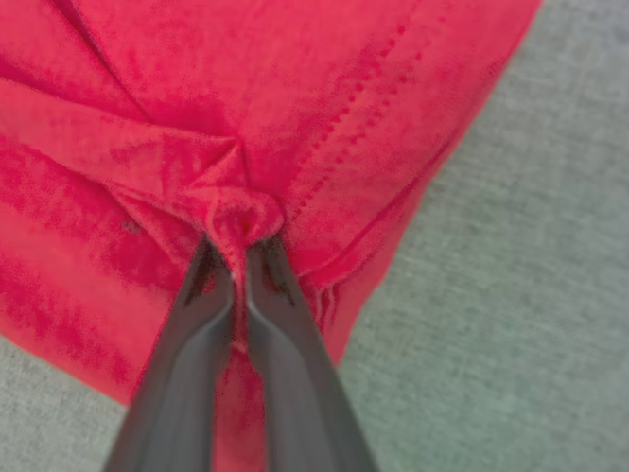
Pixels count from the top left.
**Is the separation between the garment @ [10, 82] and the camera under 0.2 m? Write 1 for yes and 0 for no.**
1

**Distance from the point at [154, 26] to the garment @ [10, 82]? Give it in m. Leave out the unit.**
0.037

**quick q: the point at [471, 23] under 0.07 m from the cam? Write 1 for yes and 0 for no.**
0

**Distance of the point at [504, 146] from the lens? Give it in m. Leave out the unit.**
0.098

